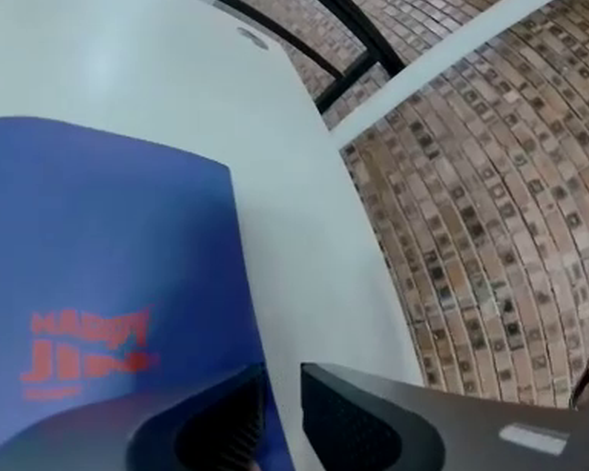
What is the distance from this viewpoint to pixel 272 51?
1.205 feet

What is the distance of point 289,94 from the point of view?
304 millimetres

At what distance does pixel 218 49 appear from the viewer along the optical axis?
24.4 cm

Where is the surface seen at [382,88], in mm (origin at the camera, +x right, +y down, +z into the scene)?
(330, -554, 775)

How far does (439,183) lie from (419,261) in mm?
300

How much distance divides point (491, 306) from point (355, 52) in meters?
1.345

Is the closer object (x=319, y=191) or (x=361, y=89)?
(x=319, y=191)

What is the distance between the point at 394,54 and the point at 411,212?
0.665 meters

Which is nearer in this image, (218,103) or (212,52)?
(218,103)

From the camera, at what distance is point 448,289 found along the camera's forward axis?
721mm

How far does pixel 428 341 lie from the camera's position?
29.05 inches

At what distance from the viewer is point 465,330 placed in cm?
65.8

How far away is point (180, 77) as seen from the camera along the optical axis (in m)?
0.173

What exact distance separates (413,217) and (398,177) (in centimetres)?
17.9

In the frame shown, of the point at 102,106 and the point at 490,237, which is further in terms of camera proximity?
the point at 490,237

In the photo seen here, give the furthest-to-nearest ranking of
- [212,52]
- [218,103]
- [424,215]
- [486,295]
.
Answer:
[424,215], [486,295], [212,52], [218,103]

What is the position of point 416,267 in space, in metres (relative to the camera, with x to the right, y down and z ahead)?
(0.459, 0.116, 0.814)

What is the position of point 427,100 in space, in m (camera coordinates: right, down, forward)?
(0.542, -0.559, 0.822)

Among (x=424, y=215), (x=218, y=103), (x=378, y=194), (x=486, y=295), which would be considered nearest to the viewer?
(x=218, y=103)

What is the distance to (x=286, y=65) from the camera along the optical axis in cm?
36.7

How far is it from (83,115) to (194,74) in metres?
0.120

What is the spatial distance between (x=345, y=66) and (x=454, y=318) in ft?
4.313

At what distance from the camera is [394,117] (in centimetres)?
92.3
